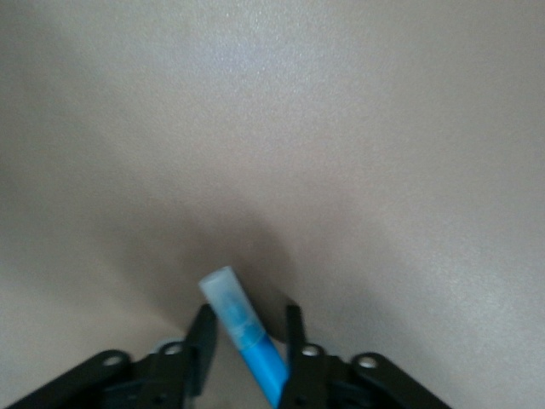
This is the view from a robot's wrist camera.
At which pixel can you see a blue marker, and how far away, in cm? (243, 328), 14.6 cm
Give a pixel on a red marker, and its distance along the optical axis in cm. I don't see the red marker anywhere in the frame.
